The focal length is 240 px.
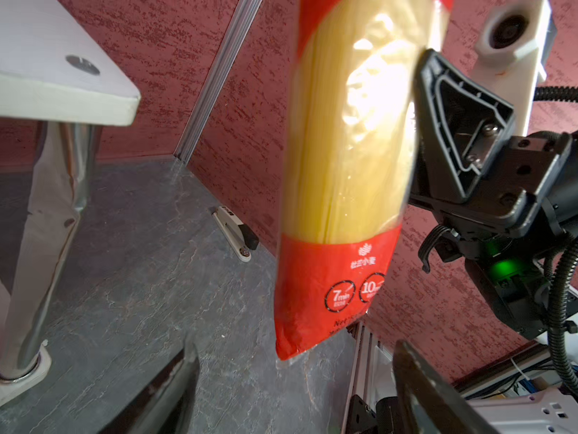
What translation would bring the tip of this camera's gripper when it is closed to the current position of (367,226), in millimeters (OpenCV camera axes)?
(40, -45, 34)

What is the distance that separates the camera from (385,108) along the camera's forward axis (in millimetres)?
112

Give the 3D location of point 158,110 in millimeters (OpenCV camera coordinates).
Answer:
(-322, -246, 612)

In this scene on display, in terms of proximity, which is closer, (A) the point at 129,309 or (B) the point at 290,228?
(B) the point at 290,228

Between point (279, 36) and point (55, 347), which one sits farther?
point (279, 36)

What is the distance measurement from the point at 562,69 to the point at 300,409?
2.443 feet

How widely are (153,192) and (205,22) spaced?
0.376 meters

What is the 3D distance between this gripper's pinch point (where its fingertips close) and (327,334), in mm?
57

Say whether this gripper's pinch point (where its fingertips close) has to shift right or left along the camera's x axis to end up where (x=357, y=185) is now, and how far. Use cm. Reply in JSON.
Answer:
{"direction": "right", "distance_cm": 3.2}

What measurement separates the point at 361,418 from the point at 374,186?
543 millimetres

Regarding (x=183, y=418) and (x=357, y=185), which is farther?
(x=357, y=185)

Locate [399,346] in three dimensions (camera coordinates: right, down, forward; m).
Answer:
(0.041, 0.044, 0.088)

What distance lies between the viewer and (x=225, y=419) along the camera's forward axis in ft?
1.185

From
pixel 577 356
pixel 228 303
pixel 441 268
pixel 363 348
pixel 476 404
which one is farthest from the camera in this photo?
pixel 363 348

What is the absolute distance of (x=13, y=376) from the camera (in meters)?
0.228

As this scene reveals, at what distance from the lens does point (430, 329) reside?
64.1cm

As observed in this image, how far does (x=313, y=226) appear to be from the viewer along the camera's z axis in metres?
0.121

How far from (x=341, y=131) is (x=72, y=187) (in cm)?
14.9

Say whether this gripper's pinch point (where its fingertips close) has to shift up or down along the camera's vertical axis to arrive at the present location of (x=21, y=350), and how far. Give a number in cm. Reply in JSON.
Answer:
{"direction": "down", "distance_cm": 5.6}

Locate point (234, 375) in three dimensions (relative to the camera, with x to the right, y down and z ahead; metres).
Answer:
(-0.090, 0.245, 0.410)

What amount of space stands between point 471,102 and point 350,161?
90mm

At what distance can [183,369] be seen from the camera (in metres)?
0.083

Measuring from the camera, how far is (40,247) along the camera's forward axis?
164mm

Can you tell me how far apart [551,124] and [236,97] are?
0.704 metres

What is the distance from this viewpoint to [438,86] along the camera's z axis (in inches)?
4.76

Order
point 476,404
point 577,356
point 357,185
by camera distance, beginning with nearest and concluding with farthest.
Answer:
point 357,185 < point 577,356 < point 476,404

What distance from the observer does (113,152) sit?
591 mm
